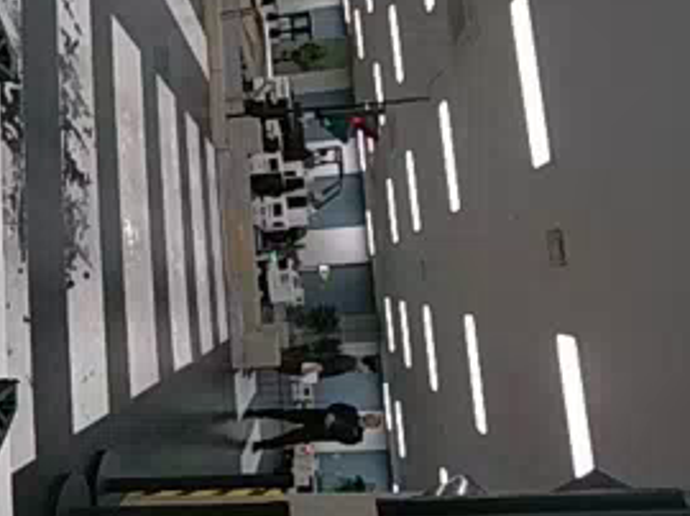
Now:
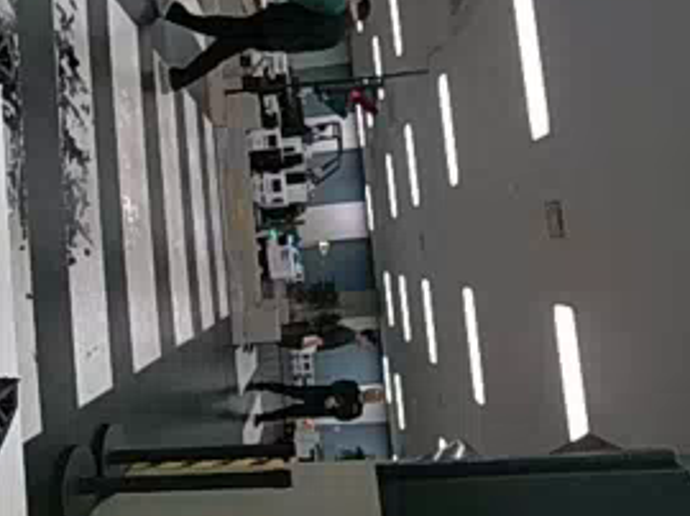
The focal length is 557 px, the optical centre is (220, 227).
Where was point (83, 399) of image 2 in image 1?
[78, 425]
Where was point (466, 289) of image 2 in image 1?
[467, 317]
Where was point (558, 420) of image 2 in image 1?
[562, 452]
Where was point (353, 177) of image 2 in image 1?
[354, 202]
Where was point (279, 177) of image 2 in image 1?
[280, 201]
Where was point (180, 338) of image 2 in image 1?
[178, 362]
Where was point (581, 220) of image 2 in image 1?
[583, 249]
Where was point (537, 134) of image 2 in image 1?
[539, 161]
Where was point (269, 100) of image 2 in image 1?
[271, 125]
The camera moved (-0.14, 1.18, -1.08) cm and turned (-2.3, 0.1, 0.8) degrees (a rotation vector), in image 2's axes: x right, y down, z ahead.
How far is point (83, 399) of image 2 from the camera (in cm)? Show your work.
In image 1: (78, 425)
Lens distortion: small
With the camera's turn undone = (78, 425) rotated by (2.3, -0.1, -0.8) degrees = (81, 402)
Disparity in y = 402 − 399 = 3 px, too small to triangulate
Depth ≈ 244.7 cm
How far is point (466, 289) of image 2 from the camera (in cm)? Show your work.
In image 1: (467, 317)
Lens distortion: small
With the camera's turn undone = (467, 317) rotated by (2.3, -0.1, -0.8) degrees = (466, 291)
Disparity in y = 291 − 289 = 2 px, too small to triangulate
Depth ≈ 624.1 cm
